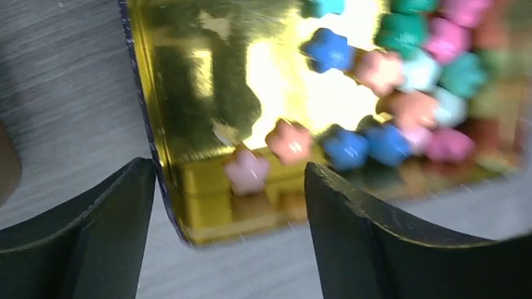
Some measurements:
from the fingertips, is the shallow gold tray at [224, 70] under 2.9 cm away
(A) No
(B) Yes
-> (A) No
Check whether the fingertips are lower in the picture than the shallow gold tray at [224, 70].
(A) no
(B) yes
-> (B) yes
